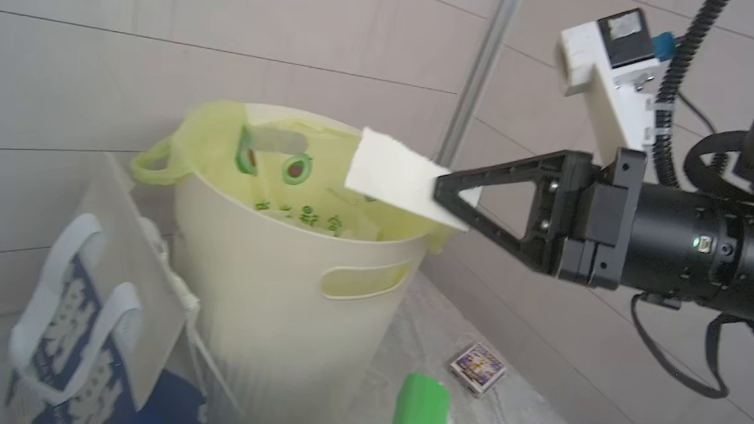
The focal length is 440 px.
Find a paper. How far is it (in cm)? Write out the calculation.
Pixel: (392, 172)
Edges: (404, 209), (424, 157)
Apparent size = √((424 − 404)² + (209 − 157)²) = 56 px
Physical size ≈ 3.5 cm
Distance = focal length × physical size ÷ apparent size = 440 × 3.5 ÷ 56 = 27.5 cm
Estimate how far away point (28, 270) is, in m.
0.525
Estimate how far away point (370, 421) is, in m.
0.557
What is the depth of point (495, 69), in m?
0.794
